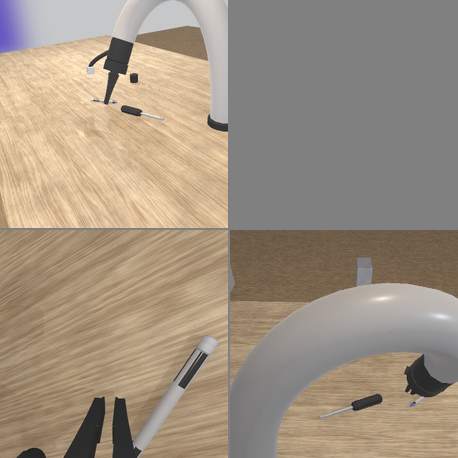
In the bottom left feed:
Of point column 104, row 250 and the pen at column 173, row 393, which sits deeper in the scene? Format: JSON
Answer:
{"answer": "point column 104, row 250"}
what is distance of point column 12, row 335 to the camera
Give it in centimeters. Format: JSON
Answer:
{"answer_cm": 14.2}
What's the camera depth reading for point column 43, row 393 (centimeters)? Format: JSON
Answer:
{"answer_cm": 12.8}
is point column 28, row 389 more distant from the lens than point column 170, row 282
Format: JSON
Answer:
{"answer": true}
